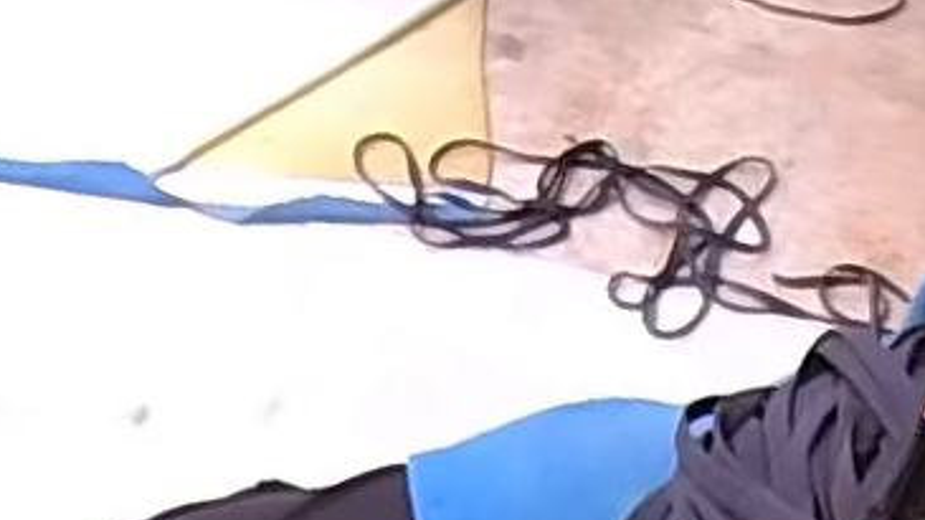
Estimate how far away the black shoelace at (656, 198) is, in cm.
98.1
